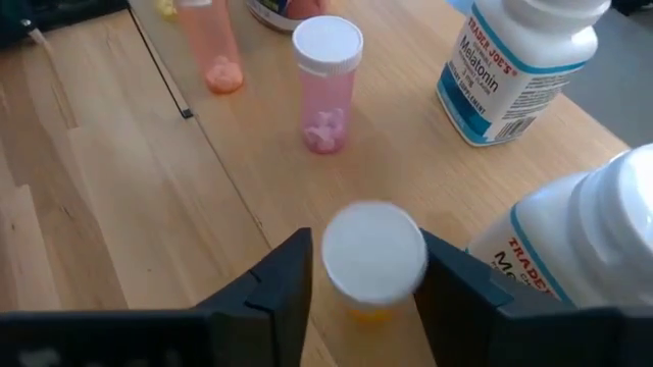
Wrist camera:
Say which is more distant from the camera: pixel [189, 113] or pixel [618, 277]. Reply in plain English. I think pixel [189, 113].
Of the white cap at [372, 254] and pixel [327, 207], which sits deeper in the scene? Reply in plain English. That's pixel [327, 207].
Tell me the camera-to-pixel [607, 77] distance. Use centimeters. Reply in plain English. Around 166 centimeters.
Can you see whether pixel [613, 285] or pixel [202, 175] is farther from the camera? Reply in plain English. It's pixel [202, 175].
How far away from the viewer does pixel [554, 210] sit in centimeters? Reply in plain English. Approximately 9 centimeters.
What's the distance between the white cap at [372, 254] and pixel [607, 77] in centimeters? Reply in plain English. Around 218 centimeters.
